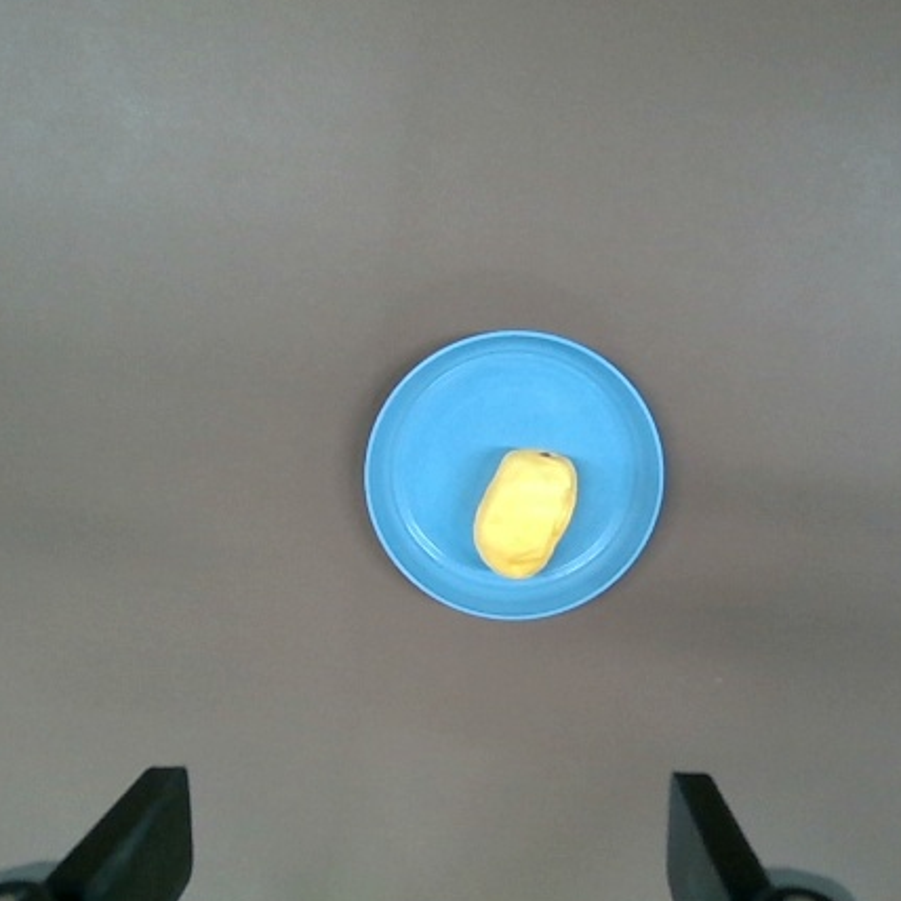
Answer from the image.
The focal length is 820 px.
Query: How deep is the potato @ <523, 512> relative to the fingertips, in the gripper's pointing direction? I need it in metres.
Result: 0.357 metres
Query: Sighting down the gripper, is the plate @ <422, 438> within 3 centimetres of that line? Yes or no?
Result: no
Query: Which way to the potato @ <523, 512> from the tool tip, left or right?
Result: right
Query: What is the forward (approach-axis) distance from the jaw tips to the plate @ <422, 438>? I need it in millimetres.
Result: 394 millimetres
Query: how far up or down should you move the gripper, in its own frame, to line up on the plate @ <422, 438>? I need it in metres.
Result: up 0.051 metres
